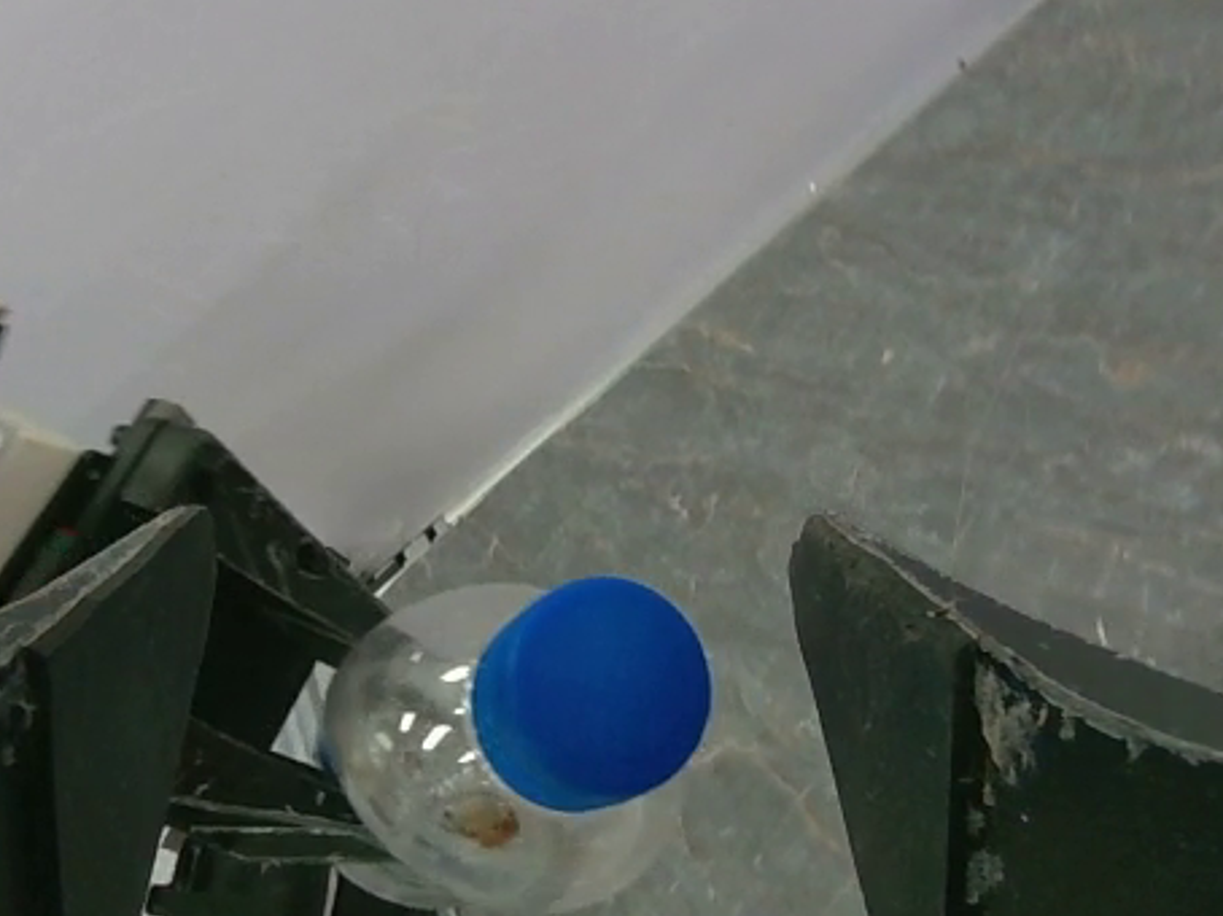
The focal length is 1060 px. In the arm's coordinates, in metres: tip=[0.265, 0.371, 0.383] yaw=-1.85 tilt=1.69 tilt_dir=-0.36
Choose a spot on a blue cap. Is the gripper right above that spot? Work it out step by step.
Blue cap: at (593, 682)
Spot straight below the gripper: below the image
Offset right in the image ≈ 0.007 m
Offset up in the image ≈ -0.021 m, after correcting for the viewing angle (in raw pixels, the point is above the landing spot)
Image right, in the arm's axes = (cos(yaw), sin(yaw)) = (cos(-1.85), sin(-1.85)) = (-0.276, -0.961)
Image up, in the arm's axes = (-sin(yaw), cos(yaw)) = (0.961, -0.276)
Move = offset right * image right + offset up * image up = 0.007 * (-0.276, -0.961) + (-0.021) * (0.961, -0.276) = (-0.022, -0.001) m
Target = tip + move = (0.265, 0.371) + (-0.022, -0.001) = (0.243, 0.370) m
Length of the move = sqrt((-0.022)^2 + (-0.001)^2) = 0.022 m
Lined up (within 0.02 m)? 0.022 >= 0.02, so no
